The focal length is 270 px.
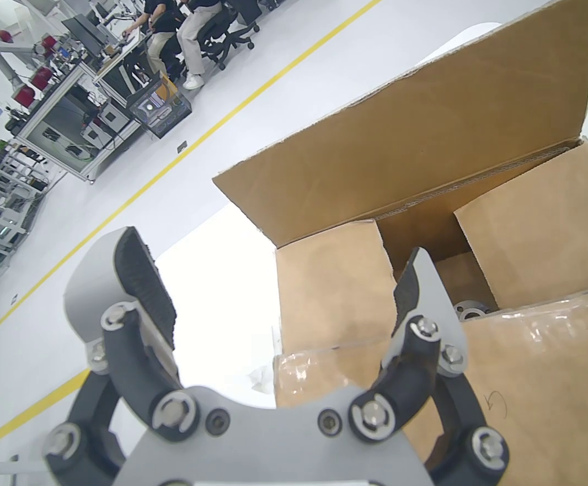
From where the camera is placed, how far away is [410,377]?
0.07m

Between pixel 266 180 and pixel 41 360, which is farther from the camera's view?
pixel 41 360

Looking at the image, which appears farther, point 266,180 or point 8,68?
point 8,68

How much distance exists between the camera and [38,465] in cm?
128.5

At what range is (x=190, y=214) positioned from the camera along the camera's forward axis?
5.800 feet

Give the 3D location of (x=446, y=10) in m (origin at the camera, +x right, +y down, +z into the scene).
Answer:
(0.941, -1.420, 1.527)

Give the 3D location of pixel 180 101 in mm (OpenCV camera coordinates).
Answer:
(-1100, -1372, 2427)

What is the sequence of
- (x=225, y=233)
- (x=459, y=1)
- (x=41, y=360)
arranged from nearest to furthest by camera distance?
(x=225, y=233)
(x=459, y=1)
(x=41, y=360)

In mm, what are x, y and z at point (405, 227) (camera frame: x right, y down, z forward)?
(127, -18, 307)

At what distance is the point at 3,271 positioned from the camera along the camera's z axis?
10.589ft

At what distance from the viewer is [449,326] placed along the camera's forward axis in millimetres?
89

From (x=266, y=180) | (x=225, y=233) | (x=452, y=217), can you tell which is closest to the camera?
(x=266, y=180)

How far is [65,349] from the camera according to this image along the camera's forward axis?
173.4cm

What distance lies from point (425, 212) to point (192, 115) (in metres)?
2.73

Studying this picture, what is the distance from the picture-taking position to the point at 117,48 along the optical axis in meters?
2.38

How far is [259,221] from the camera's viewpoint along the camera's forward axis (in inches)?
11.09

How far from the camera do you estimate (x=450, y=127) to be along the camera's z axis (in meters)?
0.21

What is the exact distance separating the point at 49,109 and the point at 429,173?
3.61 metres

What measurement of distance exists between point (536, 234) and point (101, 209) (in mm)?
3139

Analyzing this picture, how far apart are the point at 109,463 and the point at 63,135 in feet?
12.13

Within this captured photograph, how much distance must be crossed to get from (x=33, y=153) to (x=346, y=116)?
229.35 inches

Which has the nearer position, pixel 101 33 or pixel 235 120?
pixel 235 120

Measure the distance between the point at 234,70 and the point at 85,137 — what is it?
179.9 centimetres
